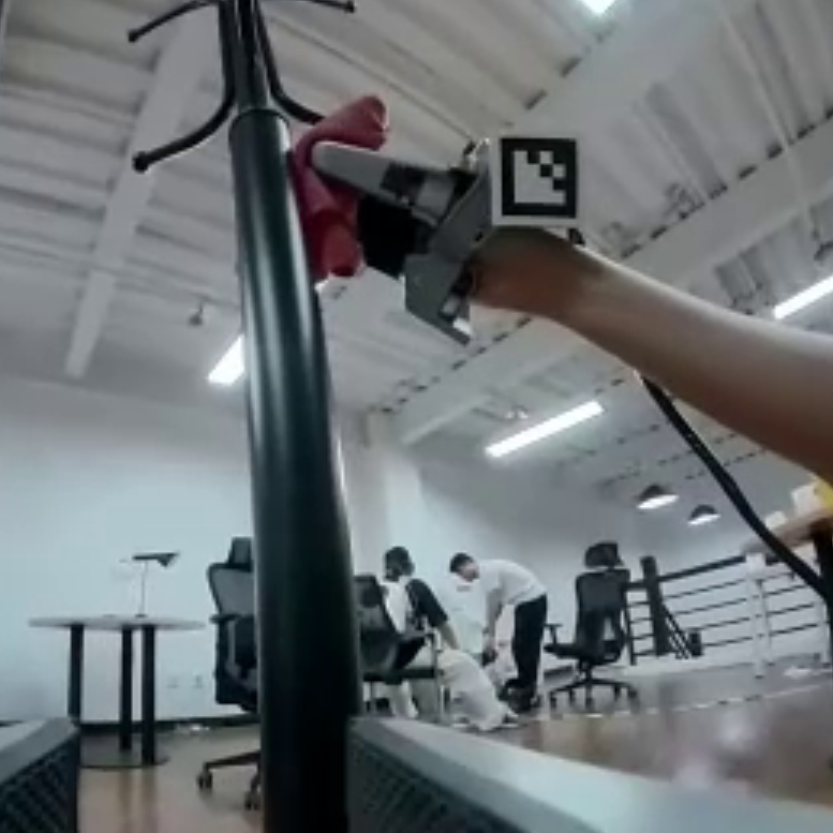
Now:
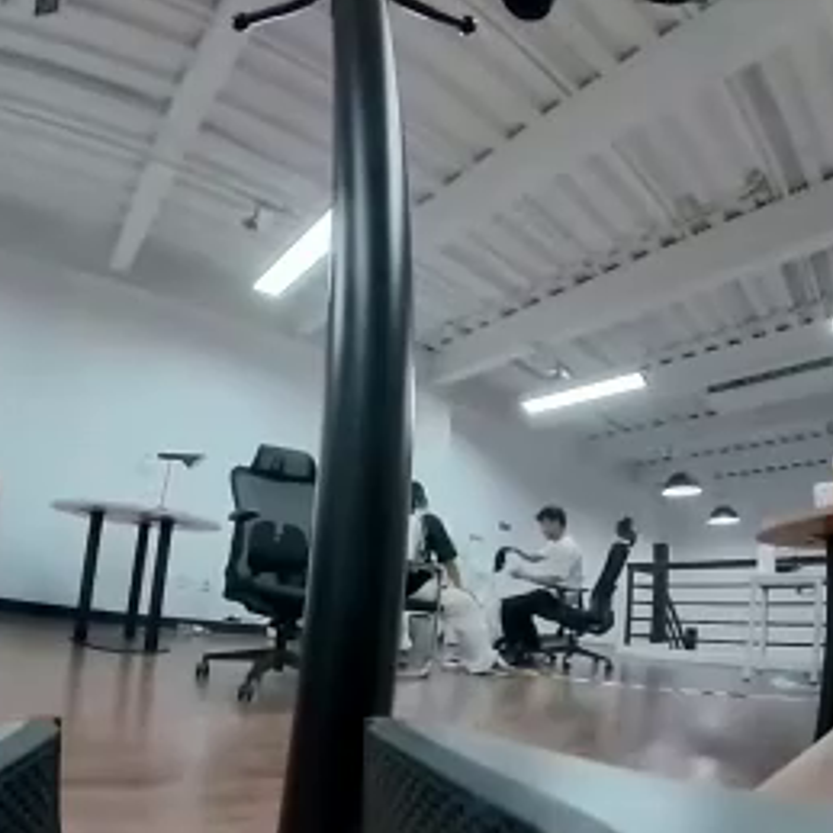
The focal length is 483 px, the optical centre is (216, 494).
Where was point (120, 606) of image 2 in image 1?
[112, 716]
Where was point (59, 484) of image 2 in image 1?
[34, 601]
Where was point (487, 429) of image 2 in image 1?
[455, 477]
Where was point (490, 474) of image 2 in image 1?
[466, 520]
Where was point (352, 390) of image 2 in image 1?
moved
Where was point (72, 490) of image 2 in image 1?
[48, 607]
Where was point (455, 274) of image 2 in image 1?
[400, 338]
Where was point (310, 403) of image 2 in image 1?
hidden
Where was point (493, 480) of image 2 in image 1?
[470, 526]
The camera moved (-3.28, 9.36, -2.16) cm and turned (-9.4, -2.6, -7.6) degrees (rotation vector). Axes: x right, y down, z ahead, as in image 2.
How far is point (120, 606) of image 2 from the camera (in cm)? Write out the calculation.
In image 1: (112, 716)
Lens distortion: too large to triangulate
Depth by eye ~ 338.7 cm
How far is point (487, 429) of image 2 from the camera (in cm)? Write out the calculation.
In image 1: (455, 477)
Lens distortion: too large to triangulate
Depth by eye ~ 486.7 cm
